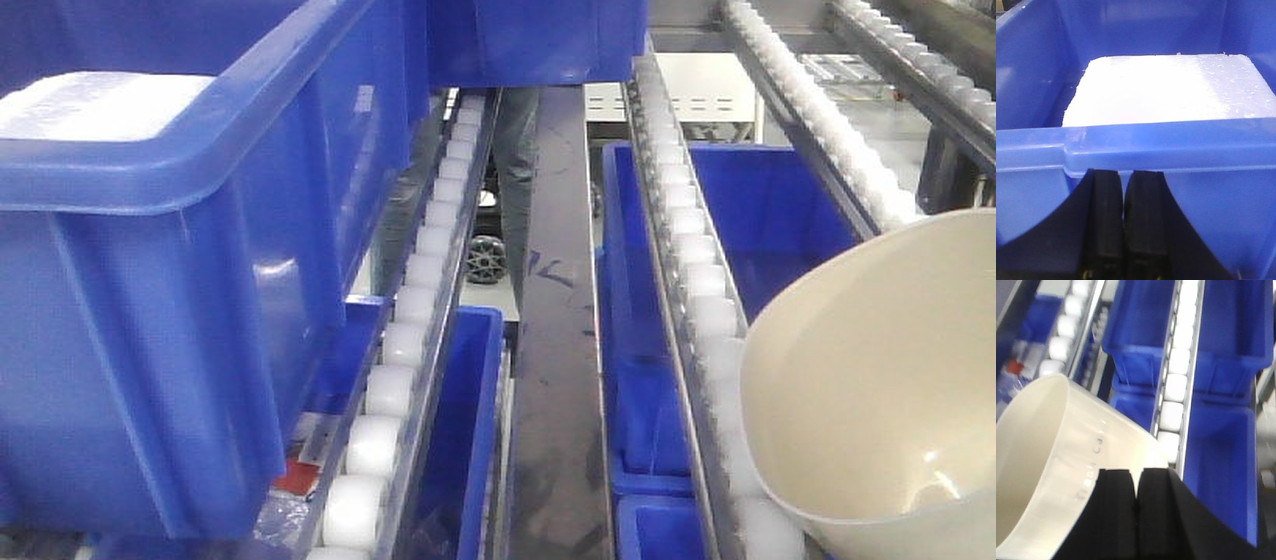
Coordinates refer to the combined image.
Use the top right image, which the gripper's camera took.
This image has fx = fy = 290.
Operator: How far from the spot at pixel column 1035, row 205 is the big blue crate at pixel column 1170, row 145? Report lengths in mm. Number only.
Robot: 91
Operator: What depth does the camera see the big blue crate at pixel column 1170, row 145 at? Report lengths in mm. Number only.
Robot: 139
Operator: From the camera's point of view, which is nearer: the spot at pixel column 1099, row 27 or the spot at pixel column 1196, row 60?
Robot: spot at pixel column 1196, row 60
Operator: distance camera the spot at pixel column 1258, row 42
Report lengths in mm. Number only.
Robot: 418
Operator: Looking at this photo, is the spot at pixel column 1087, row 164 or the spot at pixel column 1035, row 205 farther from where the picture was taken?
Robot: spot at pixel column 1035, row 205
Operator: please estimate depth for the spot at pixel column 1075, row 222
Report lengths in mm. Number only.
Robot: 78
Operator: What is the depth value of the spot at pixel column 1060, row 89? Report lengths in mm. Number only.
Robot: 499
